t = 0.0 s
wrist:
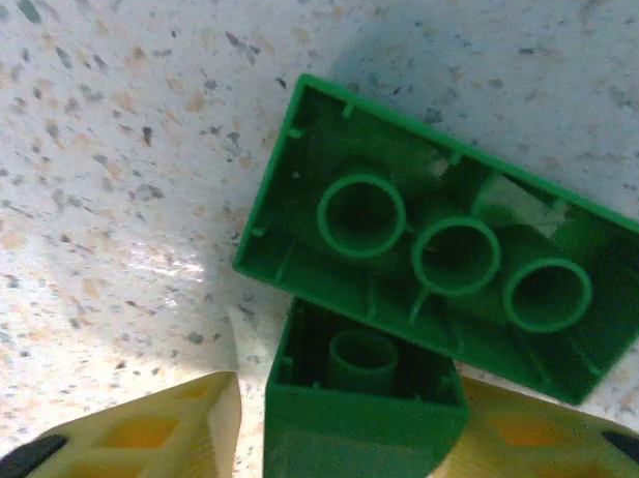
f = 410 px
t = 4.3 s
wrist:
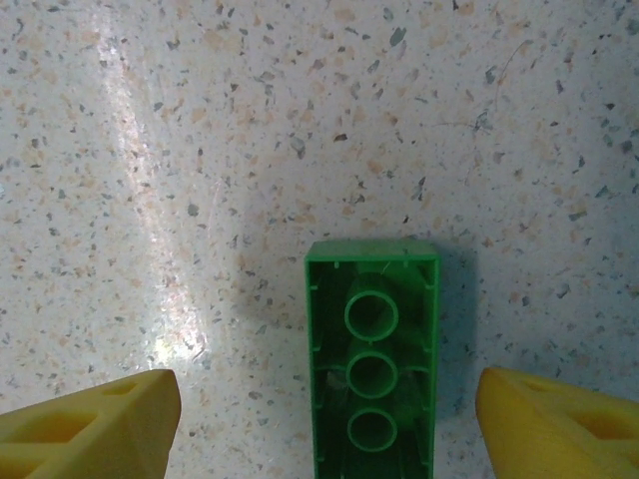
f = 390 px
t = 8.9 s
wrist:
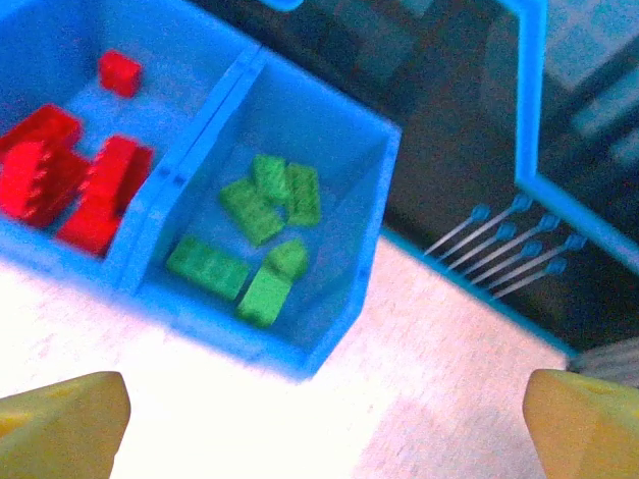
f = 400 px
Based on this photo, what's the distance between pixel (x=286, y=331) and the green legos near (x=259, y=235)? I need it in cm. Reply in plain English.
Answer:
About 9.2 cm.
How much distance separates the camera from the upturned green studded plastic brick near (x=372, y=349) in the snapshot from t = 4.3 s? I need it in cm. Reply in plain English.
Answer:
I'd estimate 9.8 cm.
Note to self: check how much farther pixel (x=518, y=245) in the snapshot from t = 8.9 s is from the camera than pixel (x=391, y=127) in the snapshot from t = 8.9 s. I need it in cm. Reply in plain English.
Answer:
It's 6.1 cm farther away.
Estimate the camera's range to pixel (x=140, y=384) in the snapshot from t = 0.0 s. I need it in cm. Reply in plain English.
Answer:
Roughly 10.5 cm.
